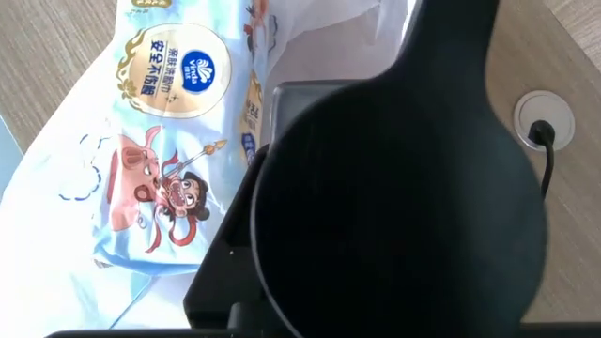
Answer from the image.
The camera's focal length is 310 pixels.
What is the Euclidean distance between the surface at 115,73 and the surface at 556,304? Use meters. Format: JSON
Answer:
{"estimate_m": 0.368}
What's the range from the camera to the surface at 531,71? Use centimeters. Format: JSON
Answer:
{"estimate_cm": 29.3}
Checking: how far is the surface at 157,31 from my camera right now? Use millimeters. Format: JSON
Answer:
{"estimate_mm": 163}
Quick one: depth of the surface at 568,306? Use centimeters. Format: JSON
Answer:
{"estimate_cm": 25.9}
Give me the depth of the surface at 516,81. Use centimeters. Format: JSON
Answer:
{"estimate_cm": 29.1}
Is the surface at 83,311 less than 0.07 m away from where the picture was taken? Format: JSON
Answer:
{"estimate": false}
